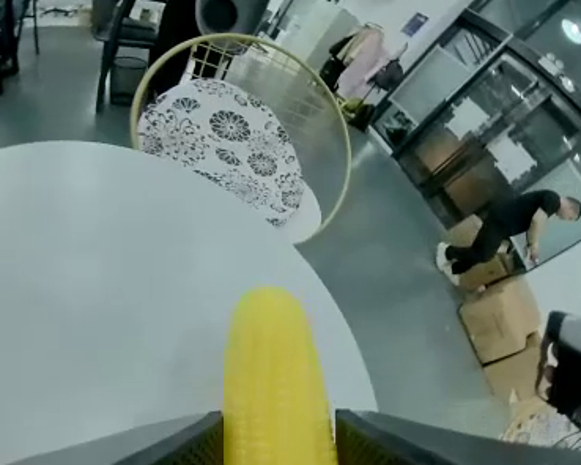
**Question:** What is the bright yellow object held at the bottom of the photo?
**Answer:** It is a corn cob.

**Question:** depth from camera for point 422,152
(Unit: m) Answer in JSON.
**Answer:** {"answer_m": 3.53}

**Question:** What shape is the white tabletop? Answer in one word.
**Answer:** Round

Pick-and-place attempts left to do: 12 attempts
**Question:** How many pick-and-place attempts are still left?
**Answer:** There are 12 attempts left.

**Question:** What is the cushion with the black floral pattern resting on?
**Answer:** The patterned cushion is on a chair with a gold-coloured wire frame.

